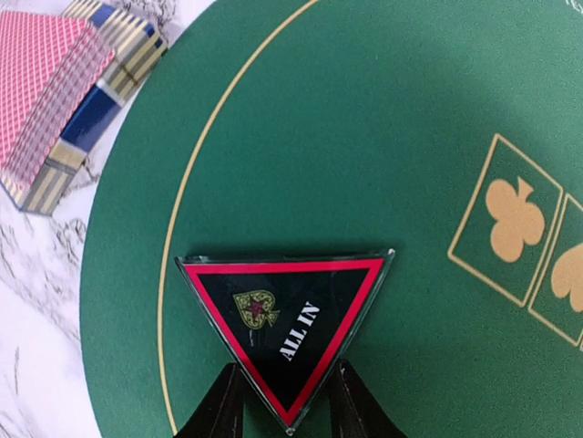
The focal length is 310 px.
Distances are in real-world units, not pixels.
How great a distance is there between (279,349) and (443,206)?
7.3 centimetres

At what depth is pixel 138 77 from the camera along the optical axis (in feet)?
0.364

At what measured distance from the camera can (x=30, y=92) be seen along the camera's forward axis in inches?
3.14

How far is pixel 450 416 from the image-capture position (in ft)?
0.297

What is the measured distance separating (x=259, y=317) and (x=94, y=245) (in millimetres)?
70

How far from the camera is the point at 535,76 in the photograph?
0.350 ft

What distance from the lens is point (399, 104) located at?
107 mm

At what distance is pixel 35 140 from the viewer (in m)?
0.085

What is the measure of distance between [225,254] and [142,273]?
3.2 cm

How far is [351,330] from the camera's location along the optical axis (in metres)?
0.091

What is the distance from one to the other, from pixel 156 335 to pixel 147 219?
42 millimetres

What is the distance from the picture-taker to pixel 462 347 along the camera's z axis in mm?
94

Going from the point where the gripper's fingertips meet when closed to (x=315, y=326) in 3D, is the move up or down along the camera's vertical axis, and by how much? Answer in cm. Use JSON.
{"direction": "up", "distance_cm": 1.9}

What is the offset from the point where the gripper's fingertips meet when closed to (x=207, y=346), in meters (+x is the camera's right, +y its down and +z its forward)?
(-0.027, -0.008, 0.005)

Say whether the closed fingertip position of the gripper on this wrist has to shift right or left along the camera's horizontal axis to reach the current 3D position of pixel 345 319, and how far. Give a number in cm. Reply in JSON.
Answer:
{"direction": "right", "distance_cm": 1.7}

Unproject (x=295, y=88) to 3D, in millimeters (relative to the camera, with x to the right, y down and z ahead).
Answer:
(4, -47, 110)

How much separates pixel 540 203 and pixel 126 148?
0.169 meters

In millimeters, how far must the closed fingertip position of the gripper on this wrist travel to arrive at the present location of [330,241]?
47

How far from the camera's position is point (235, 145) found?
0.108m

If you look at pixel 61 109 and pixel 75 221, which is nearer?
pixel 61 109

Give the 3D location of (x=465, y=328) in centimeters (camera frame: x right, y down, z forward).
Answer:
(6.5, 4.0, 9.5)

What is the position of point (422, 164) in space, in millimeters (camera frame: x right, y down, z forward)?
(49, -18, 104)

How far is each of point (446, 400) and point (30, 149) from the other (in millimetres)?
175

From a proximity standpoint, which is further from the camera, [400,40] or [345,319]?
[400,40]
